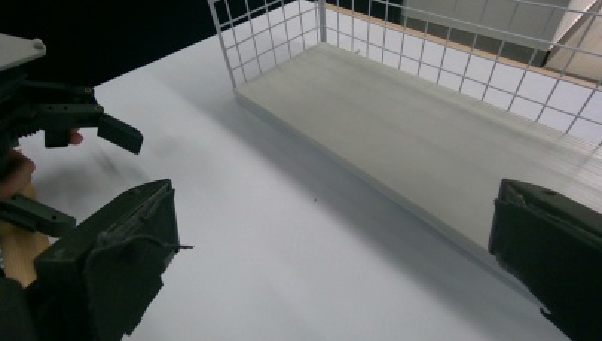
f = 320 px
Is the separation between the spot at [81, 316] and the camera under 84 mm?
Yes.
The spot at [498, 18] and the spot at [118, 104]: which of them is farther from the lens?
spot at [498, 18]
what depth is the spot at [271, 195] at
Answer in mm.
290
The spot at [138, 161] and the spot at [57, 113]: which of them is farther from the lens?
spot at [138, 161]
Give the 3D distance separating the spot at [271, 195] and the spot at [138, 161]. Answer in mm.
157
